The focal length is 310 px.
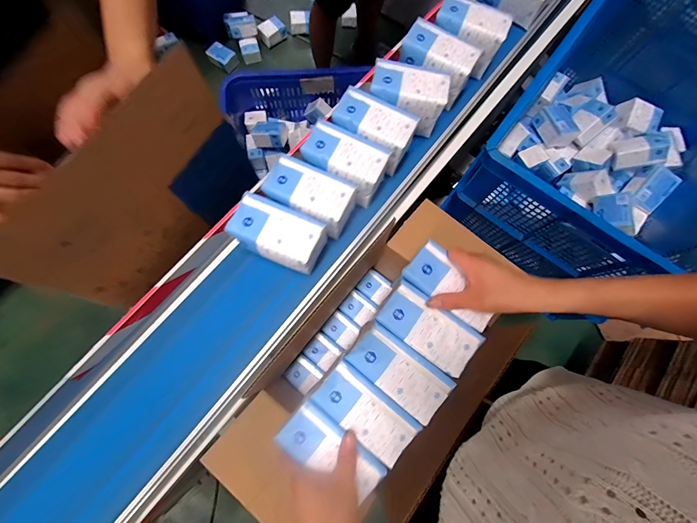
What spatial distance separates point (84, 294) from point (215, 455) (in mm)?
280

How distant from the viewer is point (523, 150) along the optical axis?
955 mm

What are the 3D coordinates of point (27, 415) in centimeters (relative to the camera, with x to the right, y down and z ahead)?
(-38.4, 18.4, 37.3)

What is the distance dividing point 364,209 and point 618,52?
1062mm

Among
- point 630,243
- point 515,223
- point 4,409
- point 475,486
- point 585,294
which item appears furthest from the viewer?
point 4,409

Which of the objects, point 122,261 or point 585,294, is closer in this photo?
point 585,294

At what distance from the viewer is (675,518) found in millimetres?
156

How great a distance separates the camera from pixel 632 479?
0.574 ft

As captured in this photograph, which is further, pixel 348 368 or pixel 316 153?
pixel 316 153

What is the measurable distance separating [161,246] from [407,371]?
39.9 cm

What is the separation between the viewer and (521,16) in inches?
23.43

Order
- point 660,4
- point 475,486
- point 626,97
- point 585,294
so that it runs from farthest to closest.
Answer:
point 626,97 → point 660,4 → point 585,294 → point 475,486

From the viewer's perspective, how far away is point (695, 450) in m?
0.170

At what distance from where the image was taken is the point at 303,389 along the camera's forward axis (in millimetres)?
657

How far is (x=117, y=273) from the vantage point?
43.3cm

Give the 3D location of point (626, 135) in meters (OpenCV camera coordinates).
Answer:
(0.854, -0.388, 0.957)

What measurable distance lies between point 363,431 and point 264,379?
9.00 inches

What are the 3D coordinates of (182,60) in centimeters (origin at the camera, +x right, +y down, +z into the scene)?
(-20.3, -24.5, 38.0)

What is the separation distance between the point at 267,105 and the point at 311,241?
1053 millimetres

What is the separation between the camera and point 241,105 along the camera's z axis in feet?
3.952

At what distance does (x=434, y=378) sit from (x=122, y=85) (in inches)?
19.80

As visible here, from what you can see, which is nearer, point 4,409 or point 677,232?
point 677,232

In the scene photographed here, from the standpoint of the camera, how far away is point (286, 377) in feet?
2.162
